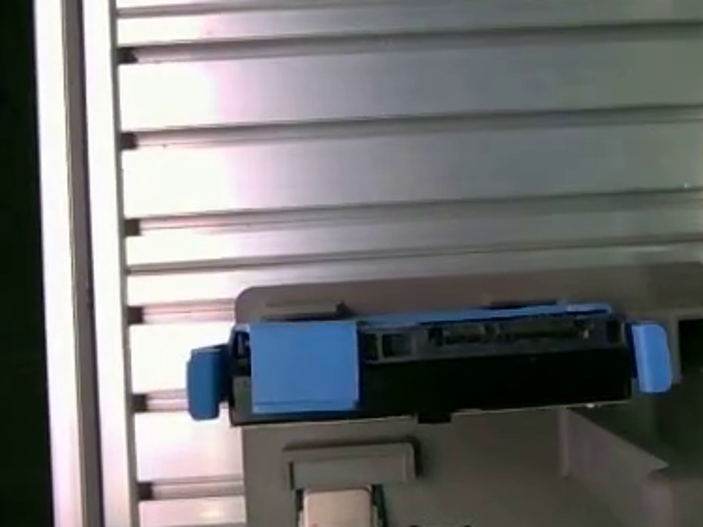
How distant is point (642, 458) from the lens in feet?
0.714

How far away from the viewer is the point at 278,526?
1.075 ft

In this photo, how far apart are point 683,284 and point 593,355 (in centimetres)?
17.3

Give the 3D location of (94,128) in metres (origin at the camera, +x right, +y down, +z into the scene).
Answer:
(-0.117, -0.062, 0.346)

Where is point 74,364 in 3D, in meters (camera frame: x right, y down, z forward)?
(-0.124, 0.045, 0.341)

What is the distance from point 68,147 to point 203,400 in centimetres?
21.2

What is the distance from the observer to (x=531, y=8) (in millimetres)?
340

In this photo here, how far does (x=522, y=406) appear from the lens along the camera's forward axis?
0.594 feet

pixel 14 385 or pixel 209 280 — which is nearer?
pixel 209 280

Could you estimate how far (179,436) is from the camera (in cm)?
33.9

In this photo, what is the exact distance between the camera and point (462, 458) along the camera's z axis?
1.070 ft

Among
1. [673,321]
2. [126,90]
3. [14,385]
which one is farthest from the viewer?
[14,385]

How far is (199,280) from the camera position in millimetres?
342

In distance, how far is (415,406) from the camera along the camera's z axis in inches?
7.17

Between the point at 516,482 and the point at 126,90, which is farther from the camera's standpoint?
the point at 126,90

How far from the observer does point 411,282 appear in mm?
331

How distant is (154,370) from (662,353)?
23.7 centimetres

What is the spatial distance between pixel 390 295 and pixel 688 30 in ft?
0.614

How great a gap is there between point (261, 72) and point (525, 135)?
125 mm

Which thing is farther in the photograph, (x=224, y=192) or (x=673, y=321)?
(x=224, y=192)

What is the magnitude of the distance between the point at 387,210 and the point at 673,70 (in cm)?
15.0

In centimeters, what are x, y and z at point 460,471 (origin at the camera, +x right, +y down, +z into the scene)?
(4.9, 9.2, 32.6)

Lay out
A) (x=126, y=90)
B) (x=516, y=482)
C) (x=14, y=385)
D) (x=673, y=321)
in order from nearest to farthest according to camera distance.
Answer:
(x=673, y=321) → (x=516, y=482) → (x=126, y=90) → (x=14, y=385)
